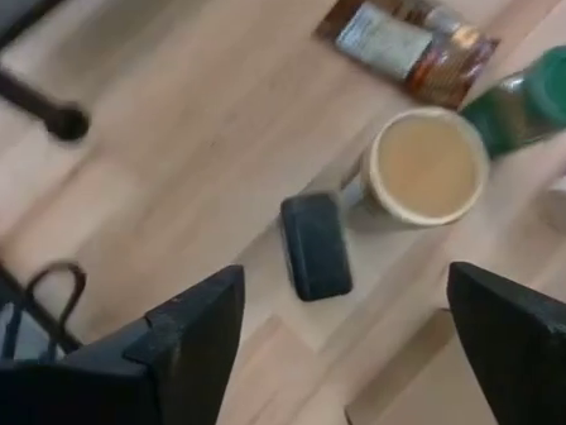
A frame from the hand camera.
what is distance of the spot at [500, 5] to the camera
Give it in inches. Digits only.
12.7
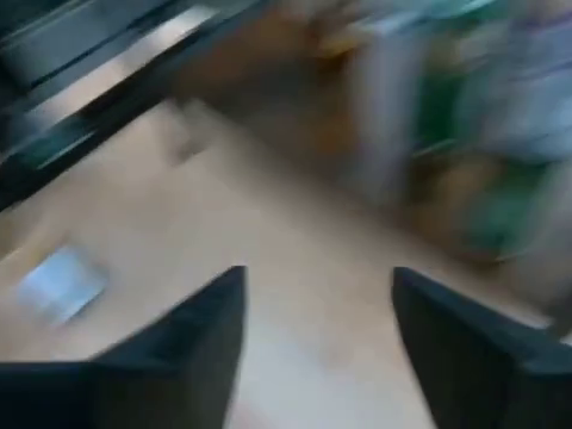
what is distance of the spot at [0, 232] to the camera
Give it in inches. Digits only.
18.9
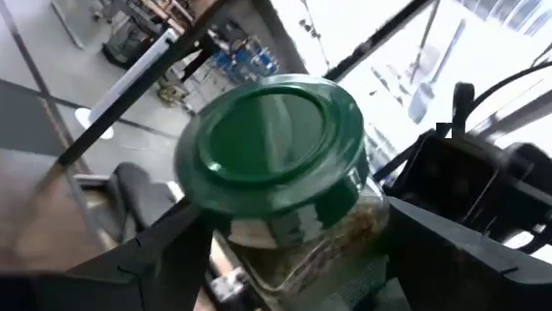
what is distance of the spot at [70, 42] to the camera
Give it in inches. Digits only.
114.4
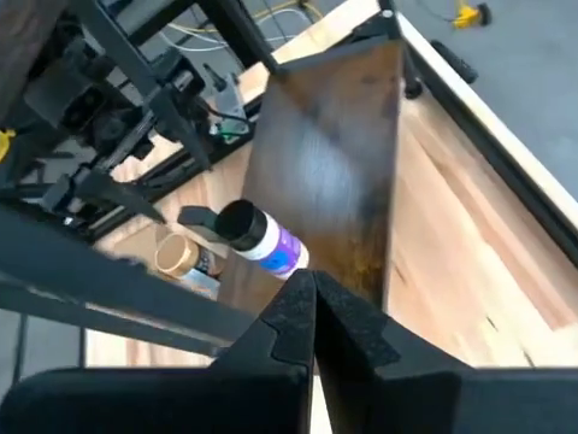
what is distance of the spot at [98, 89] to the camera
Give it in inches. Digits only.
12.3
